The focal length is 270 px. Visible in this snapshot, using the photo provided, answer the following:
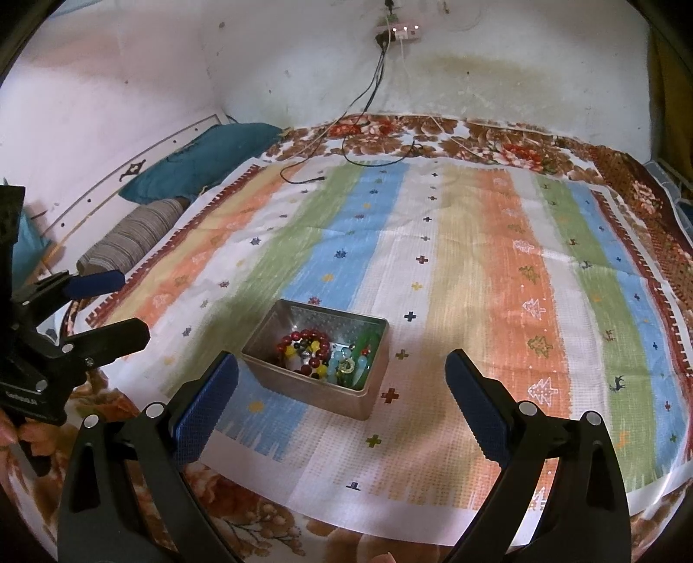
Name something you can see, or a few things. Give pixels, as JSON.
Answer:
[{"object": "small gold ring", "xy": [346, 367]}]

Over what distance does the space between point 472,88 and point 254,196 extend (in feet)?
2.877

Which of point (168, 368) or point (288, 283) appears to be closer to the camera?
point (168, 368)

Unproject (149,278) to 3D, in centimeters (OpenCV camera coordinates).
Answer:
(-47.0, -1.2, 51.1)

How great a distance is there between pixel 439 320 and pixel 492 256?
6.59 inches

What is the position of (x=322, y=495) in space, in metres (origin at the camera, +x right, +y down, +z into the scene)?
(-0.022, 0.200, 0.192)

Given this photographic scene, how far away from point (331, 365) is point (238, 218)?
1.637 feet

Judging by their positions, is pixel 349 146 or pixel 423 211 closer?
pixel 423 211

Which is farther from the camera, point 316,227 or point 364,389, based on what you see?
point 316,227

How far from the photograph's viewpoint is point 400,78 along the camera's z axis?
79.0 centimetres

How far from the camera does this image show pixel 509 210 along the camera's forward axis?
1.631ft

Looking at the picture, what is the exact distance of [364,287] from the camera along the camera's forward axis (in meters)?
0.403

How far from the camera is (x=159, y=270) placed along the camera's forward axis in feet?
1.730

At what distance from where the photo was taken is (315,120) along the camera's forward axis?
1037 mm

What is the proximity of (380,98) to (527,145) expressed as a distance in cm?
59.3

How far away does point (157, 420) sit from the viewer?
6.0 centimetres

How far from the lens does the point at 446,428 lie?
0.231 meters

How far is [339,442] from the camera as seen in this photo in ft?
0.779
